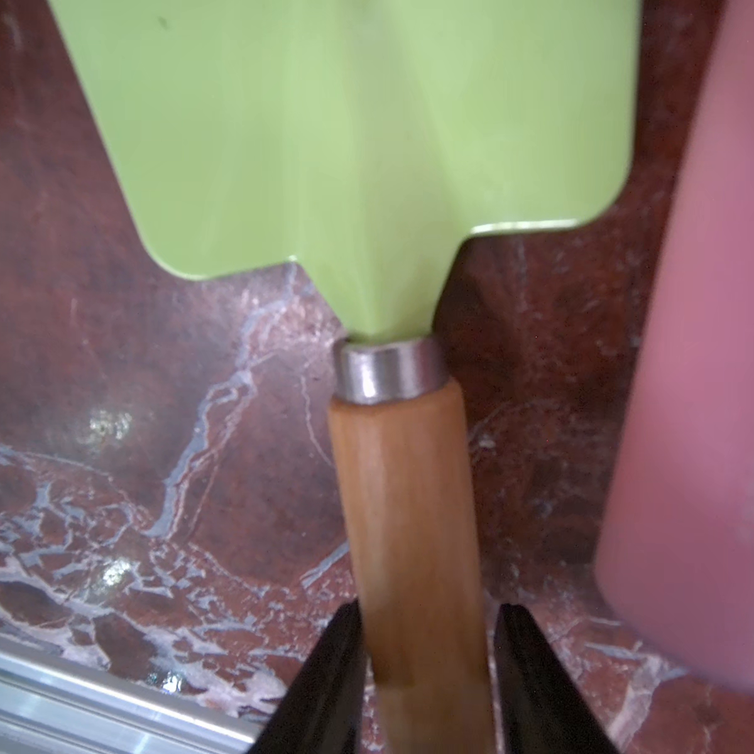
<question>How much distance separates the camera from the wooden handle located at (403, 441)? Reply in plain English.</question>
<answer>Estimated at 63mm.</answer>
<question>how much to move the arm left or right and up or down so it lines up with the wooden handle
Reply in plain English.</question>
<answer>About 4mm left and 52mm up.</answer>
